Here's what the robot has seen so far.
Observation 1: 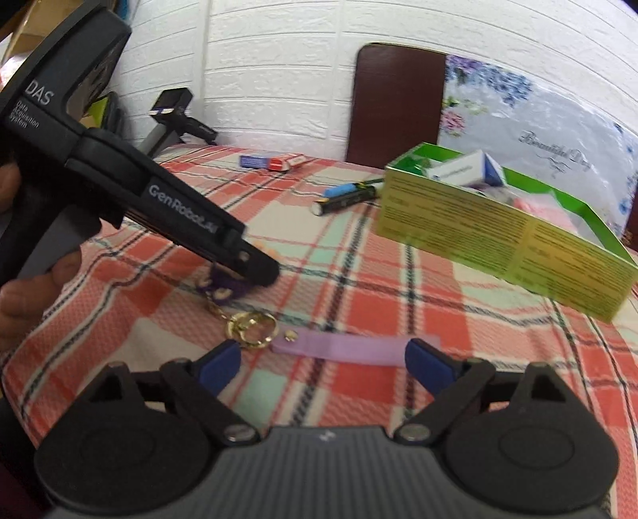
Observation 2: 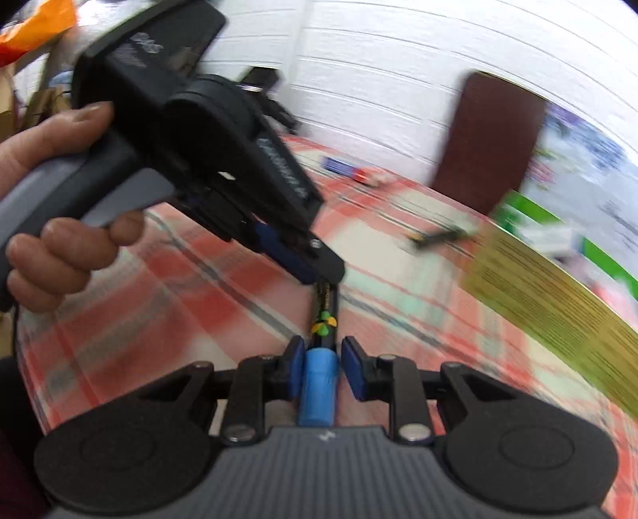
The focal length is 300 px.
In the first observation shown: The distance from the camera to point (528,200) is 24.7 centimeters.
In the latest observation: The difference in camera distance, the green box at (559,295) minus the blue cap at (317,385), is 7.3 centimeters.
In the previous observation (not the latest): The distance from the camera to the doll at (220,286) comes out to 19.4 centimeters.
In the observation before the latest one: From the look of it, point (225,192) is 34.7 centimeters from the camera.
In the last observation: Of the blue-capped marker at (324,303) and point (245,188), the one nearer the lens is point (245,188).
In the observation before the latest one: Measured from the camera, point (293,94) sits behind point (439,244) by 27.2 centimeters.
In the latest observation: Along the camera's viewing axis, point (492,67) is 36.6 centimeters out.
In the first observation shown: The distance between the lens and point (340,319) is 18.1 centimeters.
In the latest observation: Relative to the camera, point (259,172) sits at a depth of 10.0 centimeters.
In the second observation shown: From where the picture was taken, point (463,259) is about 28.9 centimeters away.
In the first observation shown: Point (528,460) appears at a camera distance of 3.9 centimeters.
